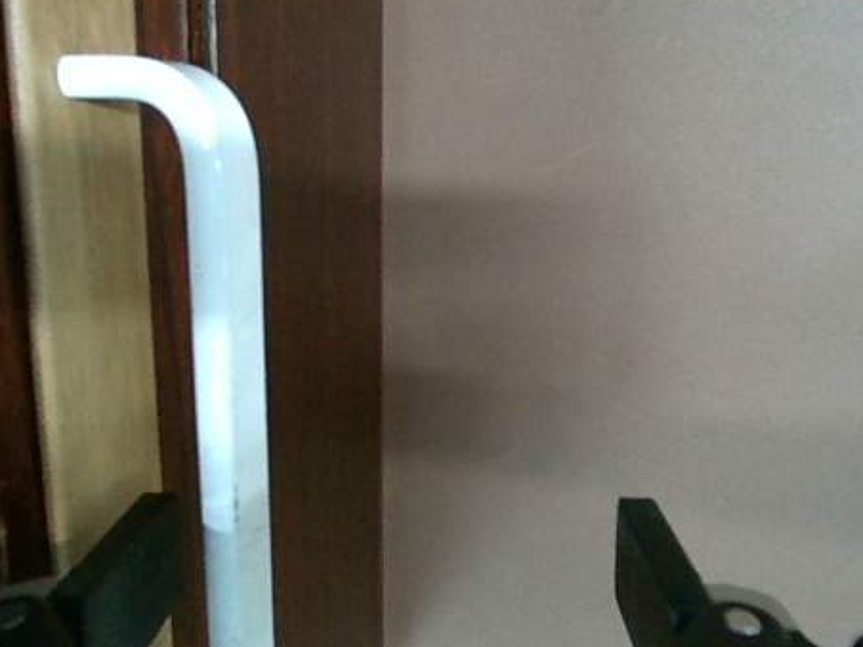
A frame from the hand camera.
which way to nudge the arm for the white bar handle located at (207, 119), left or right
left
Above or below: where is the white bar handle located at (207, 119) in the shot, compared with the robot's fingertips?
above
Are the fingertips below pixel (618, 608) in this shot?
no
